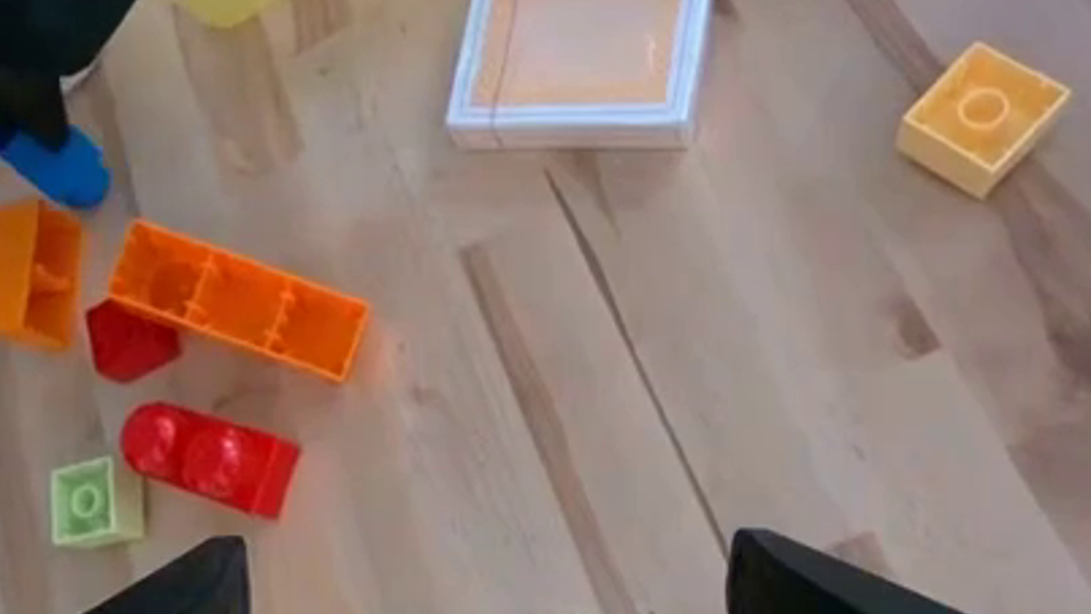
Query: If a gripper meant to grasp the rightmost of the green block seen at (x=93, y=488) or the yellow block seen at (x=984, y=114) in the image slipped onto the other one, which did it end up grasping?
A) the yellow block
B) the green block
Result: B
Query: If the green block seen at (x=93, y=488) and the yellow block seen at (x=984, y=114) are sorted by x with reverse=False, which ends up last, the green block seen at (x=93, y=488) or the yellow block seen at (x=984, y=114)?
A) the yellow block
B) the green block
Result: A
Query: If the robot collected items in top-down order as shown in the photo, which of the green block seen at (x=93, y=488) or the yellow block seen at (x=984, y=114) would be collected later?
A) the yellow block
B) the green block
Result: B
Query: If this picture were rotated 90 degrees counterclockwise, which of the green block seen at (x=93, y=488) or the long orange block seen at (x=185, y=285) would be further left?
A) the green block
B) the long orange block
Result: B
Query: Reading the picture downward from its upper edge, which comes last, the long orange block seen at (x=185, y=285) or the yellow block seen at (x=984, y=114)?
A) the long orange block
B) the yellow block
Result: A
